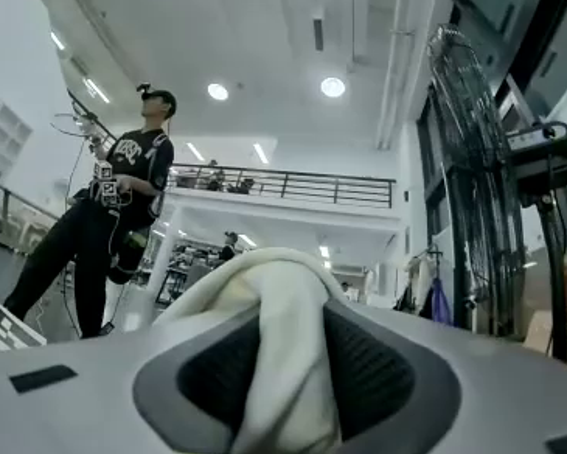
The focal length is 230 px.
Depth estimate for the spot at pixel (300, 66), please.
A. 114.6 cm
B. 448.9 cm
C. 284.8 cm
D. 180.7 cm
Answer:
B.
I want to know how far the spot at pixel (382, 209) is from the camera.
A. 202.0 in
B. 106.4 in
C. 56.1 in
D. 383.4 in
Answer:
A.
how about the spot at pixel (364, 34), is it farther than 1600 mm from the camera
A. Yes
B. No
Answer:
A.
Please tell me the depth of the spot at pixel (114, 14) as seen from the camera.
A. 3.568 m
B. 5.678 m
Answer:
A.
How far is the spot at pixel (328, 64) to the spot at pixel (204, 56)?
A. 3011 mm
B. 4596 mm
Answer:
A.
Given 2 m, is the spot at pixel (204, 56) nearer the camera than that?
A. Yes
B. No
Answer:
B.
